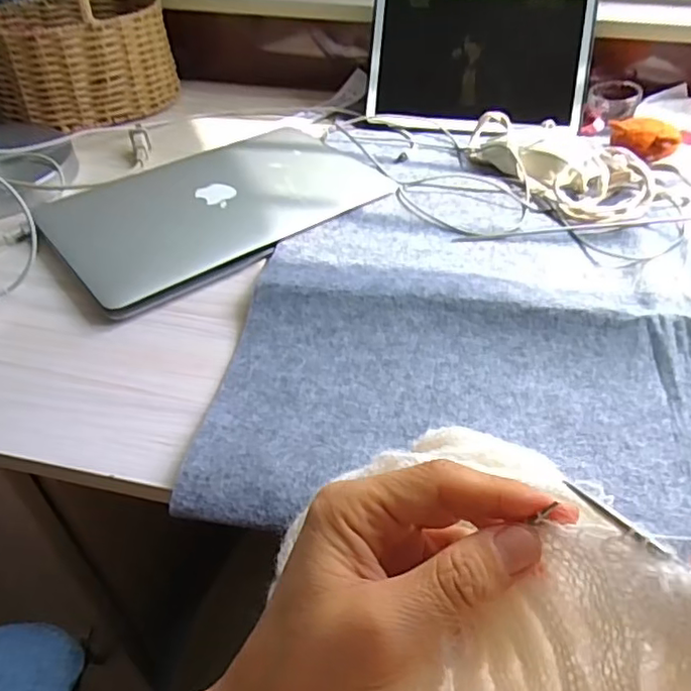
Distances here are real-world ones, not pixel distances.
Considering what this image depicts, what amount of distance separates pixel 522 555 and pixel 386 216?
430 millimetres

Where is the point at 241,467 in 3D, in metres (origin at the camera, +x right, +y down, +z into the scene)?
(-0.061, 0.072, 0.351)

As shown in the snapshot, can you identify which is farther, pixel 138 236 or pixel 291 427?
pixel 138 236

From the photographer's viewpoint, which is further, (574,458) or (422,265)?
(422,265)

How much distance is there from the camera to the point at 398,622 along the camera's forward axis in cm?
16.9

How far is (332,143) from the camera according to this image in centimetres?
65.9

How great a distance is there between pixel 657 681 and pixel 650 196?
0.493m

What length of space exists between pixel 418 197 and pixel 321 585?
1.533 ft

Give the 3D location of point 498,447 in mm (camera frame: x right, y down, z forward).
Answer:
(76, 51, 300)

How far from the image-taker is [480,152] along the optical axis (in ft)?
2.105

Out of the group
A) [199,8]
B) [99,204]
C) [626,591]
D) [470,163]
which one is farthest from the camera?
[199,8]

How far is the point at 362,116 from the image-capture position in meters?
0.718

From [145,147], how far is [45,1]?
0.267 meters

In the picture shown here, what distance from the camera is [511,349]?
0.436m

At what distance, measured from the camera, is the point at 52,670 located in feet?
1.200

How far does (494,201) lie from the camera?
1.936ft

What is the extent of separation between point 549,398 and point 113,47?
62.6 centimetres

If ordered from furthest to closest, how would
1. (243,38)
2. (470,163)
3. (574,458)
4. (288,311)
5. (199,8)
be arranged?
(243,38) → (199,8) → (470,163) → (288,311) → (574,458)

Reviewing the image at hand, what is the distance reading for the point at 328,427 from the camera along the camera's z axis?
38.3cm

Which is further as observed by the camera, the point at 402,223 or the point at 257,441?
the point at 402,223

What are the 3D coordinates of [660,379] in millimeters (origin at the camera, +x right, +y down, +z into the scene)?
(214, 24, 412)

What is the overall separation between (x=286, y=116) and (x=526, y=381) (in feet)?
1.619

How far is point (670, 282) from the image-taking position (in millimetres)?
491
